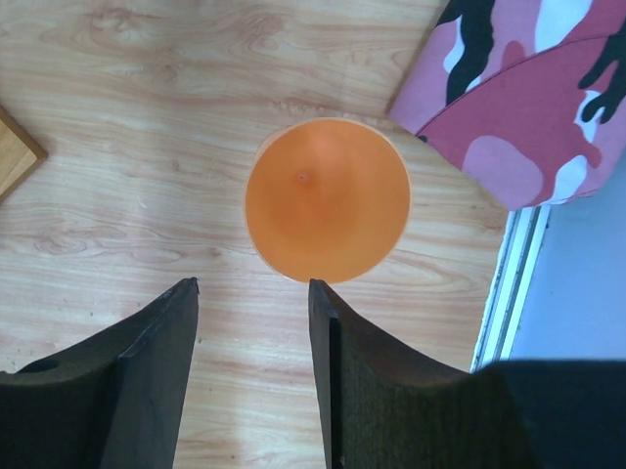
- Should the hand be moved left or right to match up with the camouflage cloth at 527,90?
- right
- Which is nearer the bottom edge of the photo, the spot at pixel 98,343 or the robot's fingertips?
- the spot at pixel 98,343
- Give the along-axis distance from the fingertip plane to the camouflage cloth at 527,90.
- 7.5 inches
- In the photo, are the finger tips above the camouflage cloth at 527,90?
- no
